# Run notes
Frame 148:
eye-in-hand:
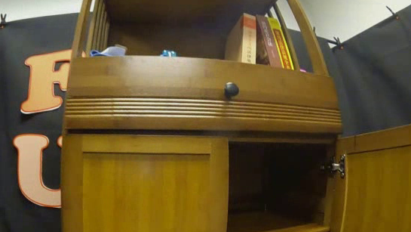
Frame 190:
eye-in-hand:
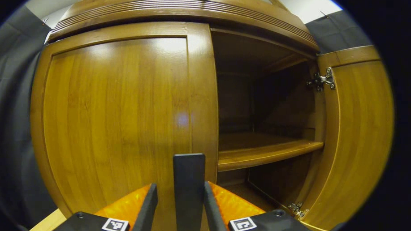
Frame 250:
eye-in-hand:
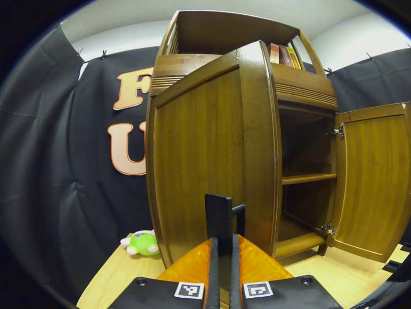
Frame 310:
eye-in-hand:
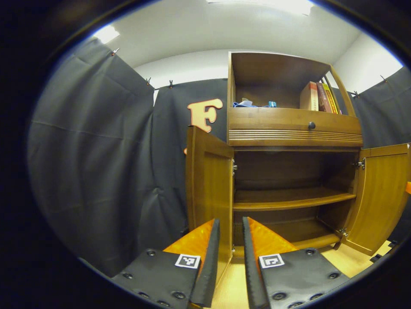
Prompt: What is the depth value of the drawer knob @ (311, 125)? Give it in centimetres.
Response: It's 35.9 centimetres away.

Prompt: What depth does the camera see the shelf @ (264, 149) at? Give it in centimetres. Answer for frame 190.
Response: It's roughly 25.7 centimetres from the lens.

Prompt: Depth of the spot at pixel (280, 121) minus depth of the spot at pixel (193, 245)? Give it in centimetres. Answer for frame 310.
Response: The spot at pixel (280, 121) is 32.4 centimetres farther back.

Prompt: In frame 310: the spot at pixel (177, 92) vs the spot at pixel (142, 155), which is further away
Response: Probably the spot at pixel (177, 92).

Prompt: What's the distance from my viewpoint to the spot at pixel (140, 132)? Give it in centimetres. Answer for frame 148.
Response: About 39.5 centimetres from the camera.

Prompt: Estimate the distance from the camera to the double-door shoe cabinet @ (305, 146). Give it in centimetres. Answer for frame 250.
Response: That's 60.3 centimetres.

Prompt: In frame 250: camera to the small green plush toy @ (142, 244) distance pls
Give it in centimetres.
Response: About 58.1 centimetres.

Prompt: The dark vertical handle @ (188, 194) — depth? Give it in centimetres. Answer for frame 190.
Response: That's 12.6 centimetres.

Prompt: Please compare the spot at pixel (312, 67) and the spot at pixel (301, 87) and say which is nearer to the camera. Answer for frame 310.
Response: The spot at pixel (312, 67), it seems.

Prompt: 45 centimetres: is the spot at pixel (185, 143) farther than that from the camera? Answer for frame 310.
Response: yes

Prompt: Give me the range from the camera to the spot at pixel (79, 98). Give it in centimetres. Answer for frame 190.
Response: The camera is 12.8 centimetres from the spot at pixel (79, 98).

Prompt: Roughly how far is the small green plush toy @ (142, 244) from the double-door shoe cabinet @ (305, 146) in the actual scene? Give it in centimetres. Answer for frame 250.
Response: Around 86.3 centimetres.

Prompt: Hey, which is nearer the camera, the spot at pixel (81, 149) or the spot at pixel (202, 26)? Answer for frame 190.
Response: The spot at pixel (81, 149) is in front.

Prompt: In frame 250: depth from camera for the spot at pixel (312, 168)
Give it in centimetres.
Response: About 54.3 centimetres from the camera.

